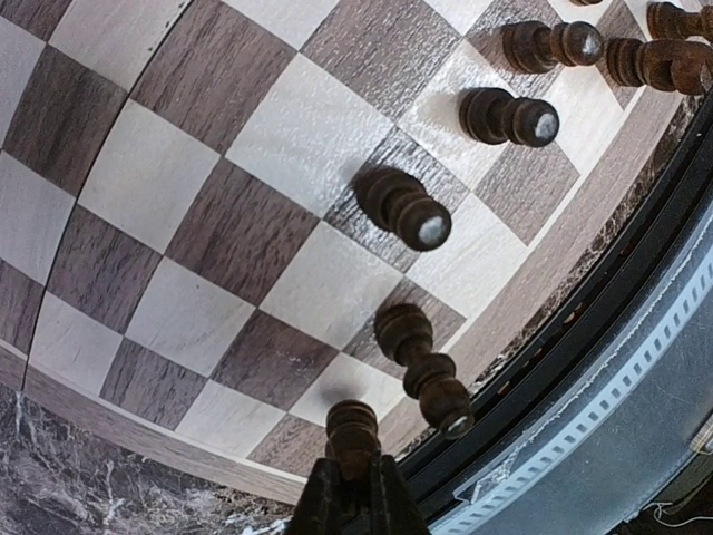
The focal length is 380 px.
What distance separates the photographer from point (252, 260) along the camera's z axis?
0.098 m

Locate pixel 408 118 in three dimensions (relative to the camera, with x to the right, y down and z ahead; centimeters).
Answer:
(1.5, -3.8, 9.0)

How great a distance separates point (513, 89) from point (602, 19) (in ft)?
0.153

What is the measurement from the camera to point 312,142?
3.48 inches

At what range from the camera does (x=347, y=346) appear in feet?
0.378

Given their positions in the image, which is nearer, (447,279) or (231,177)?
(231,177)

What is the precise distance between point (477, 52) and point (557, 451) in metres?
0.248

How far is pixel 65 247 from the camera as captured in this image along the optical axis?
0.278ft

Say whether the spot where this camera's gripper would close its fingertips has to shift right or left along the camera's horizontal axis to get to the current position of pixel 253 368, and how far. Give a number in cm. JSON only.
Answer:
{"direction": "left", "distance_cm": 3.1}

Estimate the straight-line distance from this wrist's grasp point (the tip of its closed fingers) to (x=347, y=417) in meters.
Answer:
0.019

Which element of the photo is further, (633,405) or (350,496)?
(633,405)

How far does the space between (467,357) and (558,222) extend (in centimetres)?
5.6

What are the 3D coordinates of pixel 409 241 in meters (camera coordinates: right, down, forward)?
(0.012, -0.006, 0.076)

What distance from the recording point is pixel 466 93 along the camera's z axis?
9.0 centimetres

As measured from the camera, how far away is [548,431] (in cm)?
19.8

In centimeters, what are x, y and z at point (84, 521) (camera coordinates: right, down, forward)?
(-17.7, 16.9, 17.5)

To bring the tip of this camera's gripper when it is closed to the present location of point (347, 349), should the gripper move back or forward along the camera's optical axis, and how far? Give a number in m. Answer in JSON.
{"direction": "forward", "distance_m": 0.023}

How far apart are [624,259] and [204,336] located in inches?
7.62

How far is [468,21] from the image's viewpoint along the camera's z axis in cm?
8.1

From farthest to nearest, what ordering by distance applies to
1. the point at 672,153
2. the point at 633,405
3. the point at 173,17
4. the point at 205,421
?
the point at 633,405
the point at 672,153
the point at 205,421
the point at 173,17

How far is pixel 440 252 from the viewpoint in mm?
108

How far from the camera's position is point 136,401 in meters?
0.110

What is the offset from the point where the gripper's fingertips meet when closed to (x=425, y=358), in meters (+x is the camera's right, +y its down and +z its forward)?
(0.017, -0.031, 0.001)

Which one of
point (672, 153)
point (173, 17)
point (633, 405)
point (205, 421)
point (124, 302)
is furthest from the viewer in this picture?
point (633, 405)

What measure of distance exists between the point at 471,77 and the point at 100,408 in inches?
6.13

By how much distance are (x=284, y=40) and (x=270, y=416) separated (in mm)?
113
